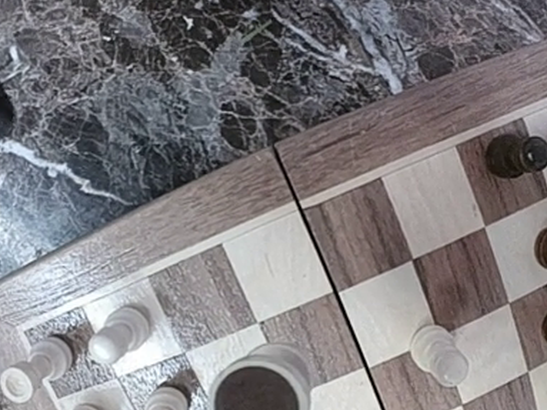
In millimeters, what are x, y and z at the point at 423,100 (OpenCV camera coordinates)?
(52, -37, 162)

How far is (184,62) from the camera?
0.190 m

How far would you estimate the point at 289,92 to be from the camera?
18.9cm

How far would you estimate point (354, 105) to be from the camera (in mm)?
189

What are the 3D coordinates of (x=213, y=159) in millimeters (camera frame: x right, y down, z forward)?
(-24, -18, 192)

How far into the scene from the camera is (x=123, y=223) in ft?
0.553

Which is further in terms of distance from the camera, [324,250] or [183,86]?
[183,86]

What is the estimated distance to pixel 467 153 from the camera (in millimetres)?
163

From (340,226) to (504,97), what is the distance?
0.252 feet

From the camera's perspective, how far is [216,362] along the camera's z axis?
0.554 ft

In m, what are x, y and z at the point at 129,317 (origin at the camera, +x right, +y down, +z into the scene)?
(-0.050, 0.039, 0.162)

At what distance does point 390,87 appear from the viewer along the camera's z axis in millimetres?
188

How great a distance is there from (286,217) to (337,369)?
57 millimetres

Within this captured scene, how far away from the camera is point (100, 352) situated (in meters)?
0.143

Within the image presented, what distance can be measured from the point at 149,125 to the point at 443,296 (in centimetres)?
13.1

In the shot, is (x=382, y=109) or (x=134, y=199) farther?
(x=134, y=199)

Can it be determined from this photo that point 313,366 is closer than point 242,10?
Yes

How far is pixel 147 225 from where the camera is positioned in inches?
6.61

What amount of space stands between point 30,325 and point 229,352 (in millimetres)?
80

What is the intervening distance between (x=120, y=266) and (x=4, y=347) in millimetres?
65

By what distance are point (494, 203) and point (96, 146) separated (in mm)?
157
